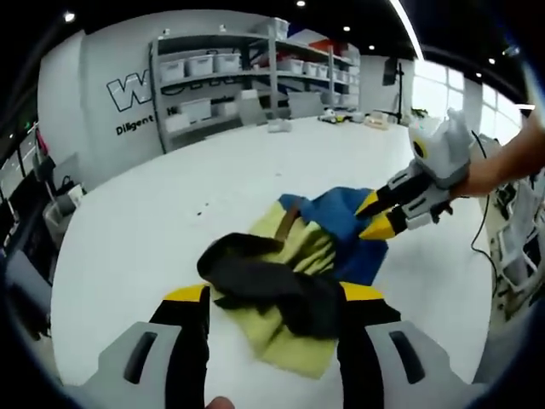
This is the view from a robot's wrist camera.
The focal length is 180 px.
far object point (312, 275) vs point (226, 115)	point (226, 115)
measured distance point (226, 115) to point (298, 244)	216.2 centimeters
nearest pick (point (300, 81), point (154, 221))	point (154, 221)
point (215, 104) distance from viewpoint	221.6 centimeters
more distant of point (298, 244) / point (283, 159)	point (283, 159)
